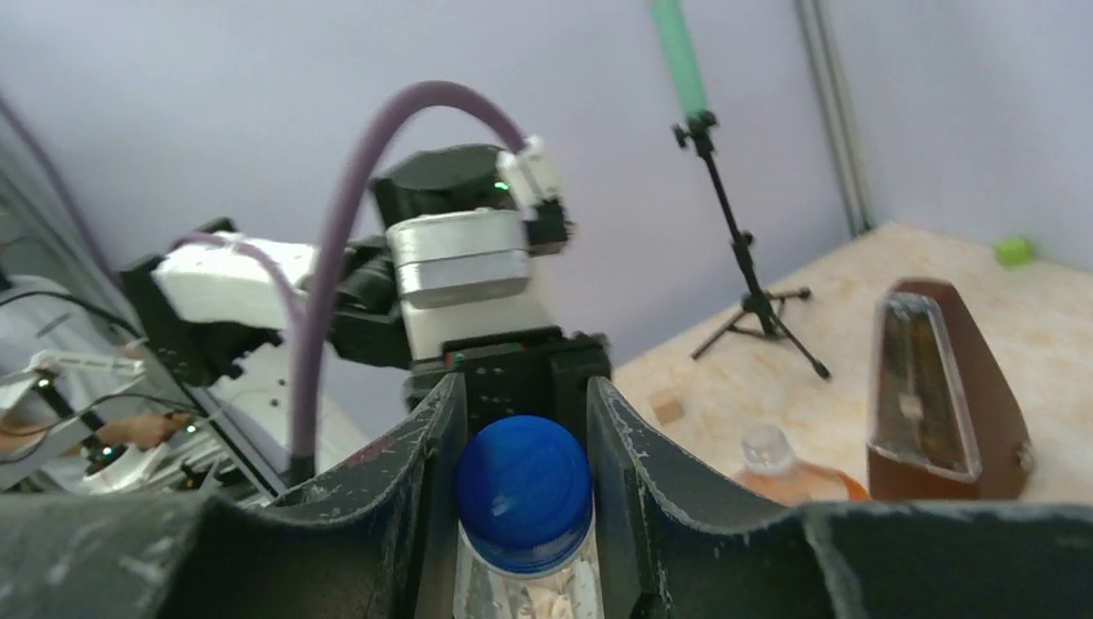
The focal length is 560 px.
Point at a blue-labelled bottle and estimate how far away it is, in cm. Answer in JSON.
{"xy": [529, 570], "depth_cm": 11.3}
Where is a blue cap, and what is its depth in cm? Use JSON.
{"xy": [521, 470], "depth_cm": 11.6}
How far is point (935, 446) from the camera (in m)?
0.421
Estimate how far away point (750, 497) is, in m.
0.075
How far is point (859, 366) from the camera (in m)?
0.635
